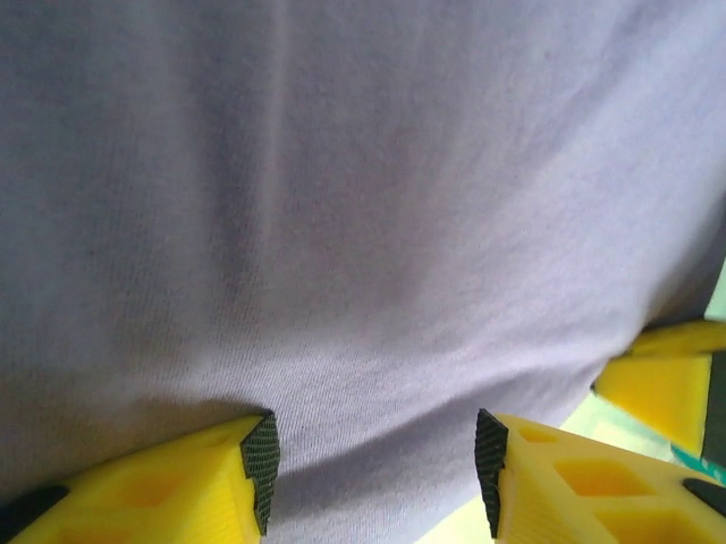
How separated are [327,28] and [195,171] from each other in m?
0.027

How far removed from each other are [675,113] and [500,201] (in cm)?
7.7

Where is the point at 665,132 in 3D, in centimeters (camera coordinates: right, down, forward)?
(9.3, -4.3, 13.6)

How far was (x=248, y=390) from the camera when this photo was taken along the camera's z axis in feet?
0.268

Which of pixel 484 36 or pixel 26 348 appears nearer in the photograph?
pixel 26 348

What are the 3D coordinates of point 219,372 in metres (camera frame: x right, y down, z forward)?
(-0.025, 0.018, 0.078)

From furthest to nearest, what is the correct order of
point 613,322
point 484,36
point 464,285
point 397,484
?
point 613,322
point 397,484
point 464,285
point 484,36

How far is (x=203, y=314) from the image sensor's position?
0.232 ft

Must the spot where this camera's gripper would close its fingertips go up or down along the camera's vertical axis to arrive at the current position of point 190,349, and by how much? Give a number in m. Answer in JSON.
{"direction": "up", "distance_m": 0.022}

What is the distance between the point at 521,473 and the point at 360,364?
0.132 feet

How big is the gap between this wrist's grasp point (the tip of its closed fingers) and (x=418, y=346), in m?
0.026

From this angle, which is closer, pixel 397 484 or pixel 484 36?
pixel 484 36

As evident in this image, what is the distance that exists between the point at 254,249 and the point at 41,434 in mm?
41

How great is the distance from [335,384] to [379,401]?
18 millimetres

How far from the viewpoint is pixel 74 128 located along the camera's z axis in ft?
0.164

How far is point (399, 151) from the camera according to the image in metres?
0.079

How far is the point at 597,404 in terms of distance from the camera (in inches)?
8.79

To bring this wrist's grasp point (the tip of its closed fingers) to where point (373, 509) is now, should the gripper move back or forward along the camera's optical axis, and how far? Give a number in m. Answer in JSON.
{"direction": "forward", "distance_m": 0.036}

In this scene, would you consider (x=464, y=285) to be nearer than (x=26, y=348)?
No

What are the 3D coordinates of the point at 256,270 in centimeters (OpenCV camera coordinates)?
(-1.7, 0.0, 7.3)

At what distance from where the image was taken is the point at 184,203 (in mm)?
61

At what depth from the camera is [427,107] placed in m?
0.078

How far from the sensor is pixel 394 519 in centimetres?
13.9

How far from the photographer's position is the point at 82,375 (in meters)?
0.063

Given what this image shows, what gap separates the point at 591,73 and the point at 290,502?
4.80 inches

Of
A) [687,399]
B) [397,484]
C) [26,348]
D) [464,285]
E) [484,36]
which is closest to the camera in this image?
[26,348]

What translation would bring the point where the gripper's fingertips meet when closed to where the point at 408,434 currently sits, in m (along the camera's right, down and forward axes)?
(0.011, 0.010, 0.029)
